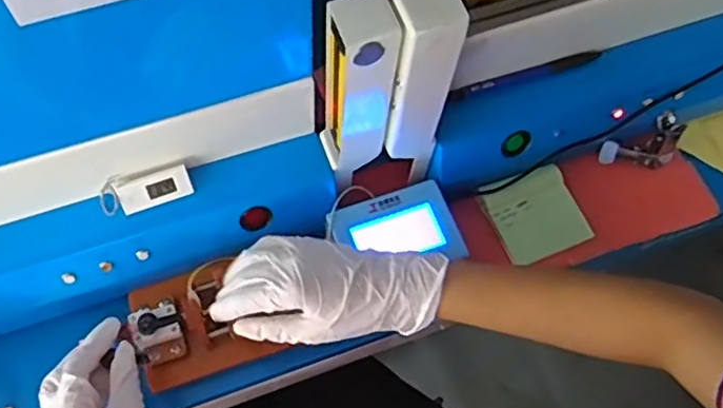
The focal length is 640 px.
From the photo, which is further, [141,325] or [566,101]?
[566,101]

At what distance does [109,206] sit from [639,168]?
18.39 inches

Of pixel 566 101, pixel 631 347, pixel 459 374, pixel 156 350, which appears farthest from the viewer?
pixel 459 374

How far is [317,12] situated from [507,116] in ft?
0.717

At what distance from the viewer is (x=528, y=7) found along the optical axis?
51.2 cm

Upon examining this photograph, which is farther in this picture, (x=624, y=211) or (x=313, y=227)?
(x=624, y=211)

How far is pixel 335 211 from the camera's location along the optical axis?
1.767ft

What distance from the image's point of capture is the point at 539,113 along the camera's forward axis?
56.6 centimetres

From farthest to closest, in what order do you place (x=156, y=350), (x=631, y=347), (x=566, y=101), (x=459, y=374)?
1. (x=459, y=374)
2. (x=566, y=101)
3. (x=156, y=350)
4. (x=631, y=347)

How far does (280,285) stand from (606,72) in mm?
341

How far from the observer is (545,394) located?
1202 millimetres

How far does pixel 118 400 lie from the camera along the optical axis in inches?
16.92

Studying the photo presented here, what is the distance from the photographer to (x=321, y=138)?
21.05 inches

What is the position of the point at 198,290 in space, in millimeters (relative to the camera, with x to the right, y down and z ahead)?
(-136, 72, 521)

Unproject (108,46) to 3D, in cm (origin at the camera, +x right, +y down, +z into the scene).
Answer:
(-22.8, -14.1, 56.8)

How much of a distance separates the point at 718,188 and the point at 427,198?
28.6cm

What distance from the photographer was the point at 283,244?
1.573 feet

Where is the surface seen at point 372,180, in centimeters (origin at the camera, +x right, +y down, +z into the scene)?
(0.8, -2.0, 56.8)

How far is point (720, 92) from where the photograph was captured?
680mm

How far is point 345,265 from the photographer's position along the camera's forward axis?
18.42 inches

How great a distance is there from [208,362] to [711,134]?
51.2cm

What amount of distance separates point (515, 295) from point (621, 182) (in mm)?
199

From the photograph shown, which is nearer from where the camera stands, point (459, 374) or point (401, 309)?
point (401, 309)
